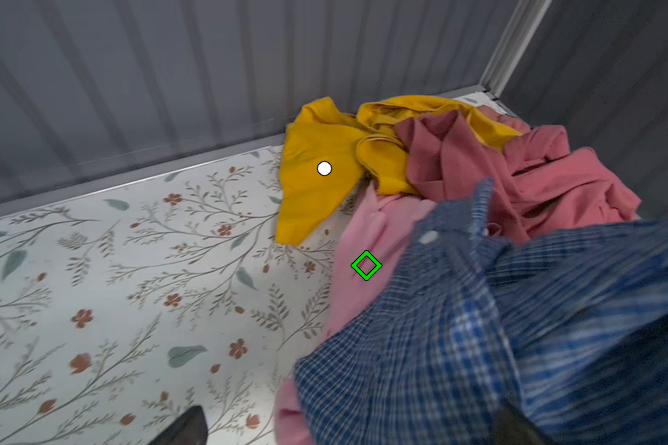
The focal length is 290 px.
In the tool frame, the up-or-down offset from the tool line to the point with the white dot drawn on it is 14 mm up.
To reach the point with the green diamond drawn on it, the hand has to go right.
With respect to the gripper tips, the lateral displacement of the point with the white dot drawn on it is 26 mm left.
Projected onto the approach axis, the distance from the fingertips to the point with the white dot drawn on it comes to 317 mm.
